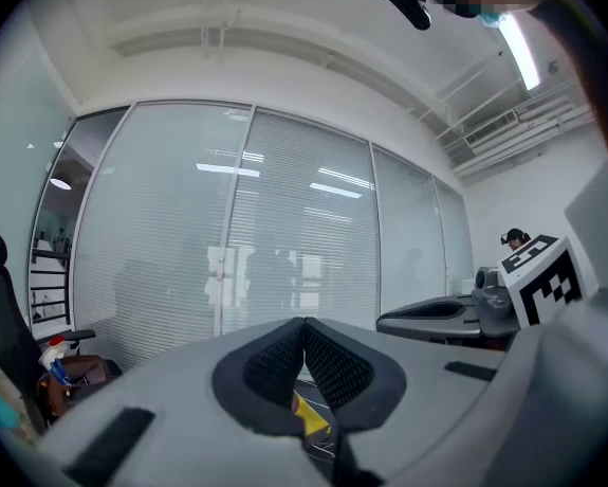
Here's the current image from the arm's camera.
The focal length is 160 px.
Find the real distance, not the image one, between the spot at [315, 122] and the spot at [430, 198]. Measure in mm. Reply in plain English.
The real-world distance between the spot at [315, 122] and the spot at [430, 198] is approximately 1561 mm.

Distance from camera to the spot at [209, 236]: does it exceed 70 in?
No

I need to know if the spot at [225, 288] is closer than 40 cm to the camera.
No

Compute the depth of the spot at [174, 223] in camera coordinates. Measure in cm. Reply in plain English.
The camera is separated from the spot at [174, 223] by 75.3 cm.

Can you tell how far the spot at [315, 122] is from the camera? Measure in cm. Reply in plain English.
Along the camera's viewing axis, the spot at [315, 122] is 117.7 cm out.

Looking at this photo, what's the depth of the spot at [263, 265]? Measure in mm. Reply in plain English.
The spot at [263, 265] has a depth from the camera of 893 mm.

